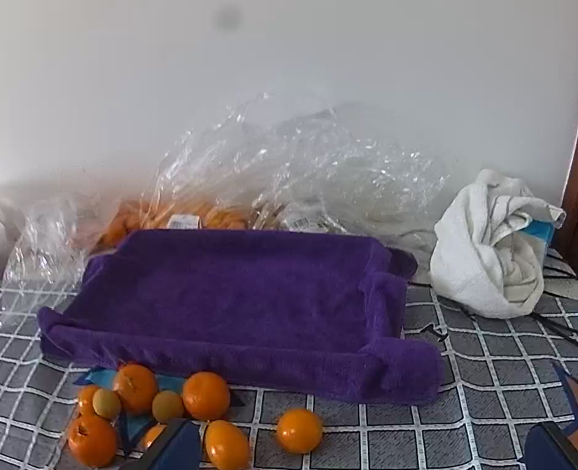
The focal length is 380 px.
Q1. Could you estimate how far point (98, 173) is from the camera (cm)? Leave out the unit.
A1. 64.3

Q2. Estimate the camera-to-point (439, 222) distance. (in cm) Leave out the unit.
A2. 48.4

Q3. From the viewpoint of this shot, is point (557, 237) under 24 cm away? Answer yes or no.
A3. No.

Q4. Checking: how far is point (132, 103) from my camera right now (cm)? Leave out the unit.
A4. 58.5

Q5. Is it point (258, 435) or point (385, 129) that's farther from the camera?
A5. point (385, 129)

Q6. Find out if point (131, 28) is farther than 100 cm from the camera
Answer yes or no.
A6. No.

